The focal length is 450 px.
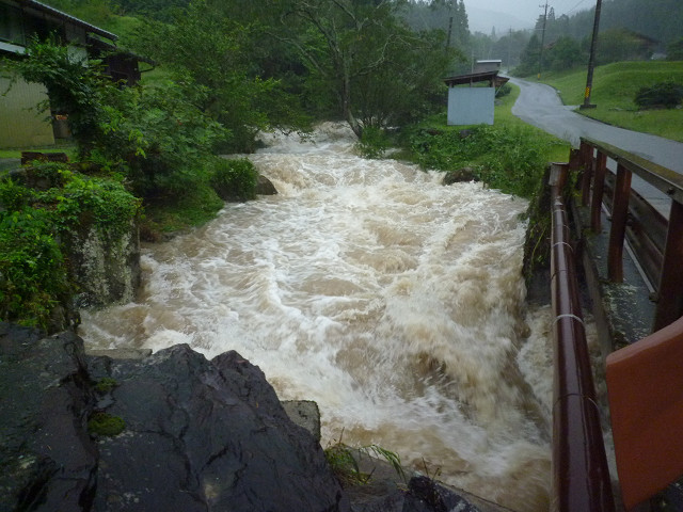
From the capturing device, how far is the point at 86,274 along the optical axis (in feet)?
19.8

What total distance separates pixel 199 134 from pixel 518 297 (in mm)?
7839

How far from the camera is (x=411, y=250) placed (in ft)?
27.7

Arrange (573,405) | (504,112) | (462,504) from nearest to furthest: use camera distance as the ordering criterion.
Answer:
(573,405)
(462,504)
(504,112)

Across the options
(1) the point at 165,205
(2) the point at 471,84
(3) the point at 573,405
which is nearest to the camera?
(3) the point at 573,405

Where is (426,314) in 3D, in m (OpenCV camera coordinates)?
(1.13, 0.77, 5.93)

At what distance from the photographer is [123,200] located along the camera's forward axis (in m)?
6.43

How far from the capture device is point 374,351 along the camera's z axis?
532 centimetres

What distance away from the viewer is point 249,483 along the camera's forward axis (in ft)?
6.56

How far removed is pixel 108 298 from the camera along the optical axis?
20.5ft

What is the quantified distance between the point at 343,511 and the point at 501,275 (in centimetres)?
561

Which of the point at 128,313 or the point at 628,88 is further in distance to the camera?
the point at 628,88

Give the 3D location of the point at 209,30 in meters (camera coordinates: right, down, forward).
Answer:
(-4.85, -8.30, 16.39)

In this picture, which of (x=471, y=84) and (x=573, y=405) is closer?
(x=573, y=405)

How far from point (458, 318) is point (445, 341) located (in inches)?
27.6

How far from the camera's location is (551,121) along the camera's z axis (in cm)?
2400

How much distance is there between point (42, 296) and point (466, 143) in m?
16.0

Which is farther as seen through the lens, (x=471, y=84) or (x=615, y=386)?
(x=471, y=84)

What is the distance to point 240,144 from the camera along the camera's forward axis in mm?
17297

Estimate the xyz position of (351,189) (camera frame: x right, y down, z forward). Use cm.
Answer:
(31, -205, 1369)

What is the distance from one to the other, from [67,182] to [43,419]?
222 inches

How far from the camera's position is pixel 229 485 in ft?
6.48

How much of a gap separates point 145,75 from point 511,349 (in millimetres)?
31478
